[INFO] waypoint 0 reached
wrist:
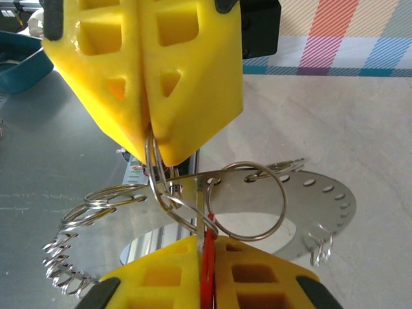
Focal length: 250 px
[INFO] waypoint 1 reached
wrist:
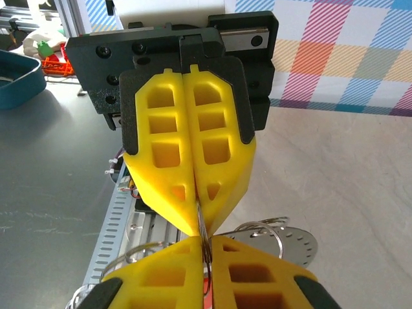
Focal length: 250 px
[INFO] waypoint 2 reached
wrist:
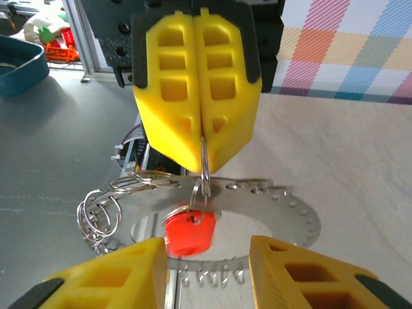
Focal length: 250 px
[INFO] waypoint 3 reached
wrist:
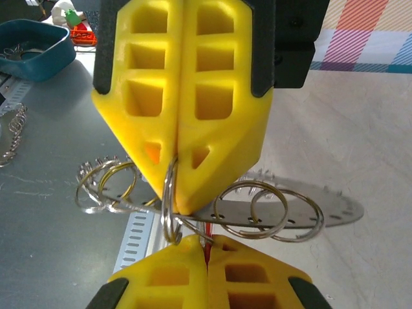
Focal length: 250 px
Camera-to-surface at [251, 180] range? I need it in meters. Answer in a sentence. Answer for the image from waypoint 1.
Its depth is about 0.525 meters.
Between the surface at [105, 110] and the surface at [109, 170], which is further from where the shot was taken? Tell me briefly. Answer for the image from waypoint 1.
the surface at [109, 170]
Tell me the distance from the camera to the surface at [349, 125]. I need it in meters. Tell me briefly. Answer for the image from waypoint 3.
0.526 meters or so.
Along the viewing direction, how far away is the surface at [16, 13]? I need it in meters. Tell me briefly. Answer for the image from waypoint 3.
0.936 meters or so.
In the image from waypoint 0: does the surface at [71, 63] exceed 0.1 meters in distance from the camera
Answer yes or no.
no
